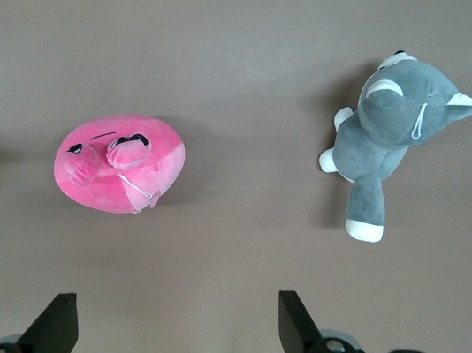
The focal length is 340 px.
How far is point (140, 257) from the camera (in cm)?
62.5
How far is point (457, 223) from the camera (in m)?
0.614
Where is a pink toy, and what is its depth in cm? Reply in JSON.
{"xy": [117, 162], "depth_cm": 39.2}
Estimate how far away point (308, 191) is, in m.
0.599
